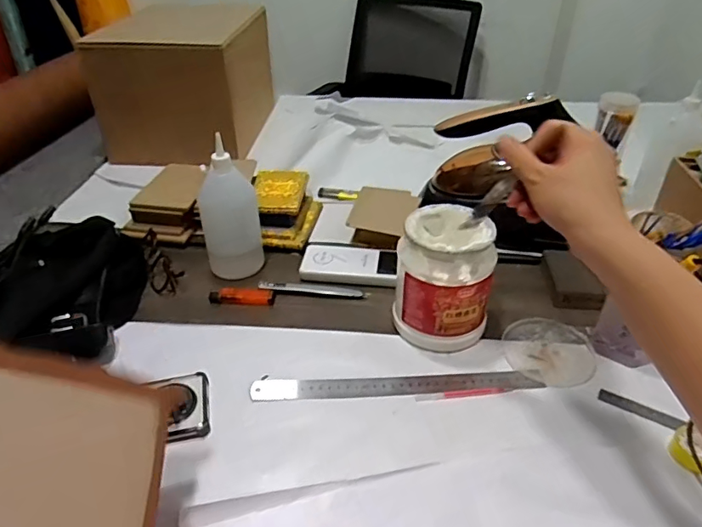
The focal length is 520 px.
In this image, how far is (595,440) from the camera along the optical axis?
0.512 m

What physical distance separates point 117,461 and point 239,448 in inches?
5.09

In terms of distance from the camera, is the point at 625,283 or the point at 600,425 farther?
the point at 600,425

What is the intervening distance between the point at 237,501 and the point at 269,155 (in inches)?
28.17

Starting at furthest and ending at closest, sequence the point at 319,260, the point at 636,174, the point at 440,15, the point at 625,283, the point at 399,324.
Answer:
1. the point at 440,15
2. the point at 636,174
3. the point at 319,260
4. the point at 399,324
5. the point at 625,283

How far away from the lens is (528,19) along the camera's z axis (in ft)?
5.775

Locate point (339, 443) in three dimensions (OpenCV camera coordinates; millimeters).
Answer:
(-11, 178, 516)

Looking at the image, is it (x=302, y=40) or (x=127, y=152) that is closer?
(x=127, y=152)

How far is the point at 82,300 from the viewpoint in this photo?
63.8 cm

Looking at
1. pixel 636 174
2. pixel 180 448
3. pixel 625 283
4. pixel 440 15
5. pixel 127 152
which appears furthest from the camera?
pixel 440 15

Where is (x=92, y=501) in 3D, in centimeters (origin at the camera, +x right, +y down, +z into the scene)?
(-19.0, 17.4, 38.2)

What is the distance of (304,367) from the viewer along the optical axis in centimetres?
60.3

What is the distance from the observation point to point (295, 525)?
0.452 m

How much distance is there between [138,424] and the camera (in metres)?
0.438

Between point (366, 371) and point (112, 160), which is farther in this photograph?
point (112, 160)

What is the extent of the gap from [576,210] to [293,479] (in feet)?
1.118

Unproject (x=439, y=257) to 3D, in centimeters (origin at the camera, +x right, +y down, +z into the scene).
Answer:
(9.4, -0.6, 55.4)

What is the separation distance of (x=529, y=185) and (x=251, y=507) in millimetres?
365

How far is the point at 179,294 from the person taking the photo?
71.1 cm

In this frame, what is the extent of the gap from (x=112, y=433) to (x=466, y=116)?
24.44 inches

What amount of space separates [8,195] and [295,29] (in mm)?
1152

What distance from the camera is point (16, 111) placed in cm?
101.4

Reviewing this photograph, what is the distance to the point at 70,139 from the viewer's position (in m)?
1.110
